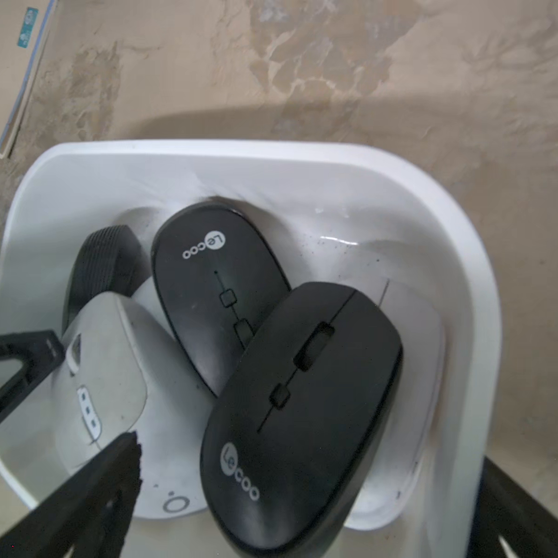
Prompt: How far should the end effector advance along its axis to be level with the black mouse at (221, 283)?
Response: 6.7 cm.

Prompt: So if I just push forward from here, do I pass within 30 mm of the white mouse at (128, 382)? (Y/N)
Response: N.

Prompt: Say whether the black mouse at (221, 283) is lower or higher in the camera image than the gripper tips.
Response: Higher.

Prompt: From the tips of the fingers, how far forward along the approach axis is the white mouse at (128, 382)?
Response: 3.8 cm.

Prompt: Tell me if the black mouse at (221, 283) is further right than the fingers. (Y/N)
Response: N.

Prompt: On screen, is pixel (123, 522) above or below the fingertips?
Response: Below.

